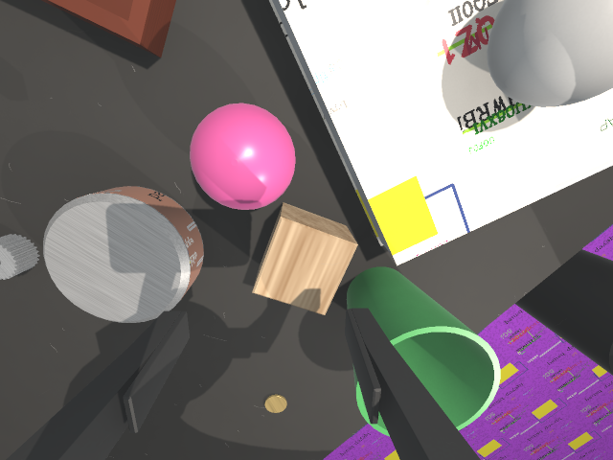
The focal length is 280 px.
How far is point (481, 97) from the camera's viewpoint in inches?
5.68

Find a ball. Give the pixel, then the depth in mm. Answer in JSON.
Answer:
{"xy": [242, 156], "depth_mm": 128}

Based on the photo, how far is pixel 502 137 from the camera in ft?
0.49

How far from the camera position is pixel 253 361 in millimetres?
231

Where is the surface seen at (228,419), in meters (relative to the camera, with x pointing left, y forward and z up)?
(0.070, 0.249, -0.170)

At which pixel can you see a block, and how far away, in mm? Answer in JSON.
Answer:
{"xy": [305, 260], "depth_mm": 161}

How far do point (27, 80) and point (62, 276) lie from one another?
0.385ft

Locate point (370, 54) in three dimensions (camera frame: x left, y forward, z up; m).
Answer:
(-0.031, 0.136, 0.086)

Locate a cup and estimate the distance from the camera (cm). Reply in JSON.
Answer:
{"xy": [429, 355], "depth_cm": 17.9}

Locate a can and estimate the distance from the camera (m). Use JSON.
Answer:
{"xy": [124, 253], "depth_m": 0.162}

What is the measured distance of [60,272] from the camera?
164 mm

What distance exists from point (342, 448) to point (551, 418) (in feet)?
3.80

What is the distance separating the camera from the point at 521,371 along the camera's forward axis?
1.42 m

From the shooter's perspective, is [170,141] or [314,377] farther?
[314,377]

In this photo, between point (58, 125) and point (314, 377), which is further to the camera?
point (314, 377)

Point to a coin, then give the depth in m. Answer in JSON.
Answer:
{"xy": [276, 403], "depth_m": 0.243}

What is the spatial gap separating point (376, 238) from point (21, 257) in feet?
0.79

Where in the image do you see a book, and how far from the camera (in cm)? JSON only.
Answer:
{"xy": [435, 117], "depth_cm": 14.6}

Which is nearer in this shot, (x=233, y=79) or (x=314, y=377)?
(x=233, y=79)

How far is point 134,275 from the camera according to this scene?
6.54 inches

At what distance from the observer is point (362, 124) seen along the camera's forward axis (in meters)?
0.15

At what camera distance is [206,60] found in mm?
165

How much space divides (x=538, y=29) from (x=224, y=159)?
0.13m
